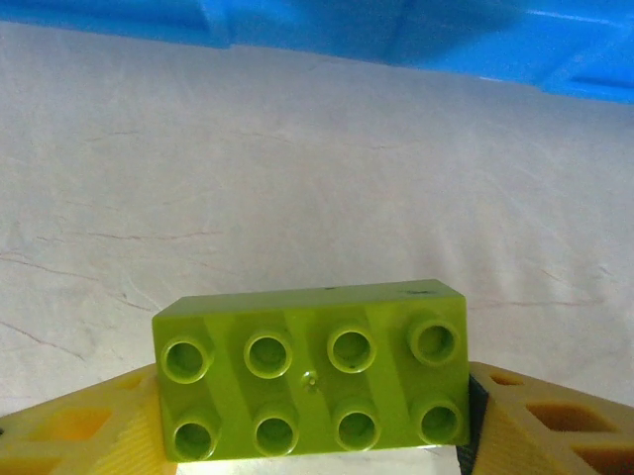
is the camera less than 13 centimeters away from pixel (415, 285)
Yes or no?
Yes.
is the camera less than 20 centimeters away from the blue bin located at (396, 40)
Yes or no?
Yes.
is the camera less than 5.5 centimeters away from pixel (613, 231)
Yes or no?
No.
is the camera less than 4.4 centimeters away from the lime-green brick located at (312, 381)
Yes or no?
No.
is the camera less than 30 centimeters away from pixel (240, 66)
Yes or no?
Yes.
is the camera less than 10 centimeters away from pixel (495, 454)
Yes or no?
Yes.
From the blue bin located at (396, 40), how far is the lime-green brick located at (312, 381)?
As the crow flies, the blue bin located at (396, 40) to the lime-green brick located at (312, 381) is 8.9 centimeters.
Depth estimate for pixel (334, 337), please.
The distance between the lens and pixel (334, 337) is 7.3 centimeters.
